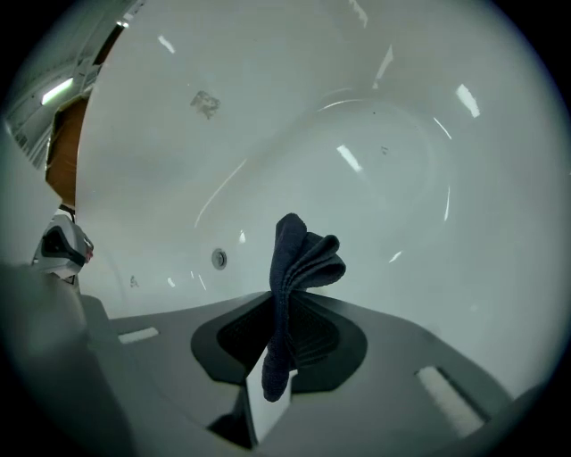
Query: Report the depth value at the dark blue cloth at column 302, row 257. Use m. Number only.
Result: 0.105
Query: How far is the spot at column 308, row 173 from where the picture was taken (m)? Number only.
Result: 0.312
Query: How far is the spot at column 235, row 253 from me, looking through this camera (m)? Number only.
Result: 0.385
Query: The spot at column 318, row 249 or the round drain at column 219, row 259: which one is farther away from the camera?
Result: round drain at column 219, row 259
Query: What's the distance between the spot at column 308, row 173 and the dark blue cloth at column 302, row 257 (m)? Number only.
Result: 0.261
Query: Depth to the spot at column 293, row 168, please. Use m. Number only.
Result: 0.333
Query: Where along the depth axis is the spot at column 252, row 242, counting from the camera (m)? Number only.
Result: 0.363
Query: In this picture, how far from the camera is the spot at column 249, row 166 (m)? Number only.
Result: 0.373
